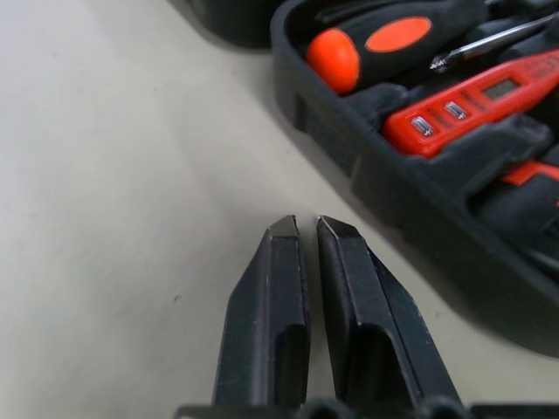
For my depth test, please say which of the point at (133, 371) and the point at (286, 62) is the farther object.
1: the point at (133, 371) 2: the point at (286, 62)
2

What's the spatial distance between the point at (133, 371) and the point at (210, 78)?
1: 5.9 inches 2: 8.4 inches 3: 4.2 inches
3

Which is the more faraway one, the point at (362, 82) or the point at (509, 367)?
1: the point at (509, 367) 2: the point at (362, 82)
2

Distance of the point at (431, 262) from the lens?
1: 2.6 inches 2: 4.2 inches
2

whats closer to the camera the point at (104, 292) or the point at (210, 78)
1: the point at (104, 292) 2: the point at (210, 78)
1

